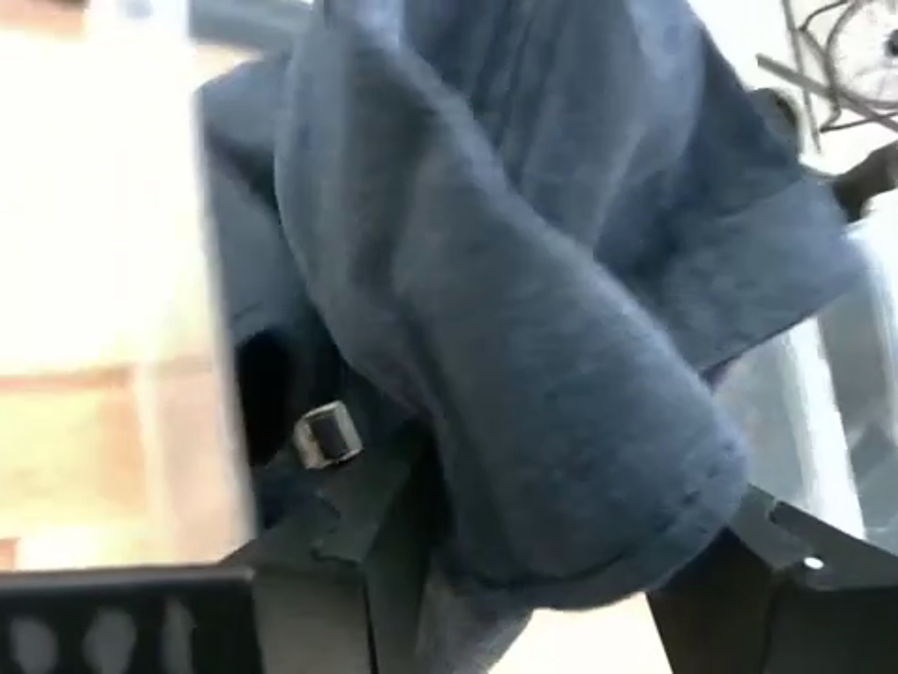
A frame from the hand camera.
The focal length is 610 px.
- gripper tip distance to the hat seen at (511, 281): 1.7 inches
